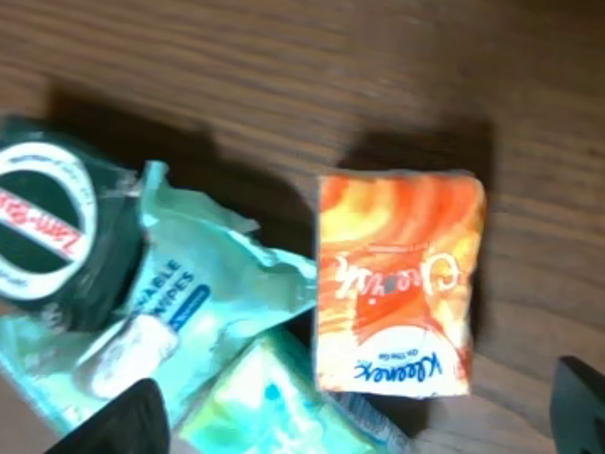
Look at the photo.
- Turning the image 90 degrees counterclockwise, in which half would the crinkly orange-and-white plastic packet at <400, 218> land, bottom or top?
a: top
b: bottom
- a
- If the right half of the photo were blacked out, could you still see the crinkly orange-and-white plastic packet at <400, 218>?
a: yes
b: no
- b
